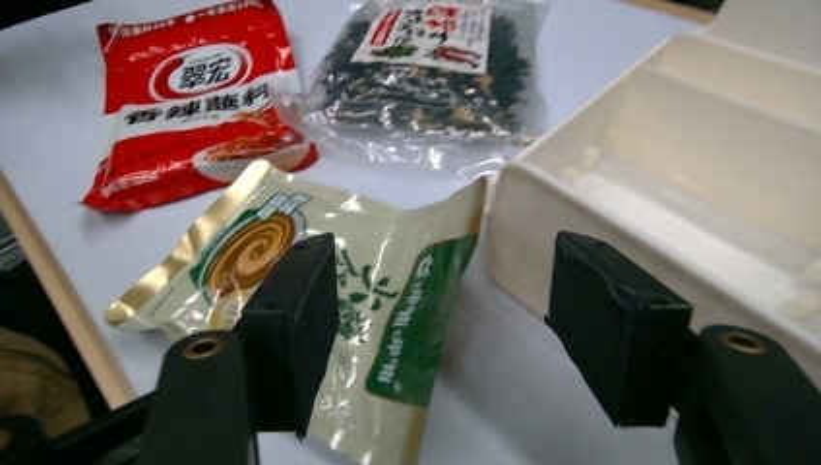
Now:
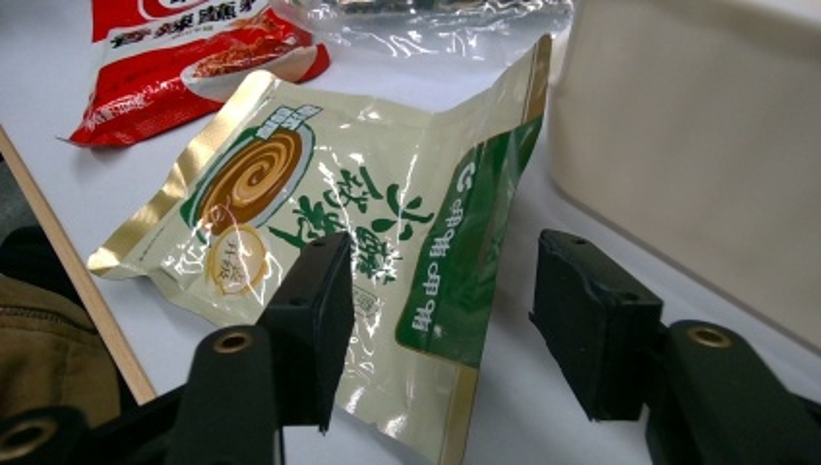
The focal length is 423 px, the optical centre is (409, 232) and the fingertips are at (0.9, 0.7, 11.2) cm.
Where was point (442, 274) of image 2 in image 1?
[403, 339]
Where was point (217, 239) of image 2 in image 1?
[222, 301]
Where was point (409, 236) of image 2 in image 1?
[378, 307]
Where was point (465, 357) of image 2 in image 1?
[418, 402]
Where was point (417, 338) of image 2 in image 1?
[382, 388]
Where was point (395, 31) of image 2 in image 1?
[374, 140]
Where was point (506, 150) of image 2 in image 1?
[453, 252]
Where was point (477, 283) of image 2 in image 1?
[429, 348]
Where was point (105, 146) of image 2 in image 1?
[116, 210]
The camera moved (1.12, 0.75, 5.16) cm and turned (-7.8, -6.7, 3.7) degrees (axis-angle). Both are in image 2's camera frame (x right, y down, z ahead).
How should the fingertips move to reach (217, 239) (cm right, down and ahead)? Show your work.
In image 1: (222, 301)
Lens distortion: small
Without the rotation = (222, 301) rotated by (7.8, 6.7, -3.7) degrees = (283, 251)
Parallax in x = 283 - 217 = 66 px
Pixels from centre = 283 - 409 = -126 px
Depth = (focal length * move right - pixels from centre * move ahead) / parallax = (423 * 1.12 - (-126) * 5.16) / 66 = (473.76 - (-650.16)) / 66 = 1123.92 / 66 = 17.0 cm
Right of the camera = (x - centre x) * depth / focal length = (217 - 409) * 17.0 / 423 = -7.7 cm
Down from the camera = (y - centre y) * depth / focal length = (239 - 232) * 17.0 / 423 = 0.3 cm
From the fingertips = (right, down, depth) - fingertips = (-7.7, 0.3, 17.0) - (0.9, 0.7, 11.2) = (-8.6, -0.4, 5.8) cm
Between the fingers? no
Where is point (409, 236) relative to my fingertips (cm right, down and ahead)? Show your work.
In image 1: (378, 307)
Lens distortion: small
Without the rotation = (378, 307) rotated by (7.8, 6.7, -3.7) degrees = (431, 249)
Parallax in x = 431 - 409 = 22 px
Pixels from centre = 431 - 409 = 22 px
Depth = (focal length * move right - pixels from centre * move ahead) / parallax = (423 * 1.12 - 22 * 5.16) / 22 = (473.76 - 113.52) / 22 = 360.24 / 22 = 16.4 cm
Right of the camera = (x - centre x) * depth / focal length = (409 - 409) * 16.4 / 423 = 0.0 cm
Down from the camera = (y - centre y) * depth / focal length = (236 - 232) * 16.4 / 423 = 0.2 cm
From the fingertips = (right, down, depth) - fingertips = (0.0, 0.2, 16.4) - (0.9, 0.7, 11.2) = (-0.9, -0.5, 5.2) cm
Between the fingers? no
